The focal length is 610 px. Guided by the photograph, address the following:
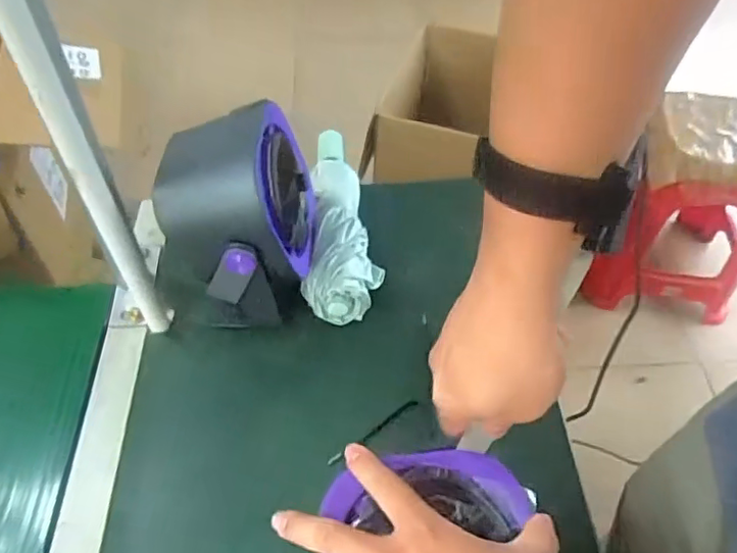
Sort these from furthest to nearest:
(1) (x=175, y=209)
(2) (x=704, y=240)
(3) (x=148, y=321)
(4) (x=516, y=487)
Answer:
(2) (x=704, y=240), (3) (x=148, y=321), (1) (x=175, y=209), (4) (x=516, y=487)

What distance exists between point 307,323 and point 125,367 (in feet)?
0.591

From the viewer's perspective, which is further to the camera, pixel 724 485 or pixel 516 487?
pixel 724 485

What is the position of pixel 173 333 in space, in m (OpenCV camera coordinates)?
(-0.198, 0.057, 0.612)

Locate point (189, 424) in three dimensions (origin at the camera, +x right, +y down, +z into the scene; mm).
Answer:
(-171, 142, 579)

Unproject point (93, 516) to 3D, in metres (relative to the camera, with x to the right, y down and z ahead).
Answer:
(-0.235, 0.205, 0.517)

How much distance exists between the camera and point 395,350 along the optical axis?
0.621m

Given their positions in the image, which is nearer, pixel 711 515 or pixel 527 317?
pixel 527 317

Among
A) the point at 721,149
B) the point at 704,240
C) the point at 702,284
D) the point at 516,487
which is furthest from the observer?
the point at 704,240

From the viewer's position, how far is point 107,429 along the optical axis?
554 millimetres

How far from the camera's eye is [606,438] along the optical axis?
1503 mm

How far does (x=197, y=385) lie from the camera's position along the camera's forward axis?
592mm

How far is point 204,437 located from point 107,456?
0.086 meters

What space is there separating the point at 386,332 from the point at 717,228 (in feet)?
5.583

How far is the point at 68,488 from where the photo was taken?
1.700ft

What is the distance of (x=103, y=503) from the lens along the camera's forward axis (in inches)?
20.74

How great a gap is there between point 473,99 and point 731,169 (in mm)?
676

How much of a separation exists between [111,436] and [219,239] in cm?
20.6

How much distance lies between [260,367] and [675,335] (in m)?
1.360

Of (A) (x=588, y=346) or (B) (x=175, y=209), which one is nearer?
(B) (x=175, y=209)

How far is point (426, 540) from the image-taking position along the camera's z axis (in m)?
0.339

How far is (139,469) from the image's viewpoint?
0.554 meters

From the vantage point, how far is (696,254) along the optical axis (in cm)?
195.3
